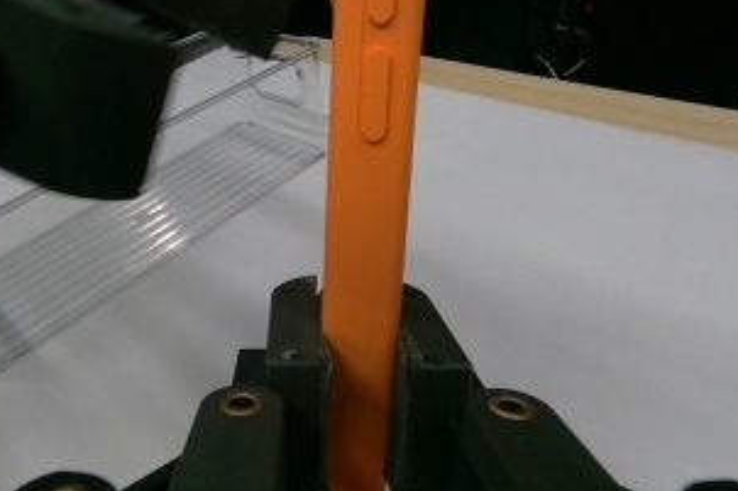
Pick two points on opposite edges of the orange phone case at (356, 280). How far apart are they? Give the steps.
True span ~ 1.1 cm
Endpoints: (324, 279), (402, 282)
Span in pixels = sqrt((402 - 324)**2 + (282 - 279)**2) = 78 px
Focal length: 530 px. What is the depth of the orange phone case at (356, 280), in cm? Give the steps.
Distance from the camera = focal length * true span / span in pixels = 530 * 1.1 / 78 = 7.5 cm
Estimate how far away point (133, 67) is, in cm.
6.1
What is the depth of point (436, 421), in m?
0.074
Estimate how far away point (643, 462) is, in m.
0.179
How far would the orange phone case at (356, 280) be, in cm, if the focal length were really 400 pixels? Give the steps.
Distance from the camera = focal length * true span / span in pixels = 400 * 1.1 / 78 = 5.6 cm
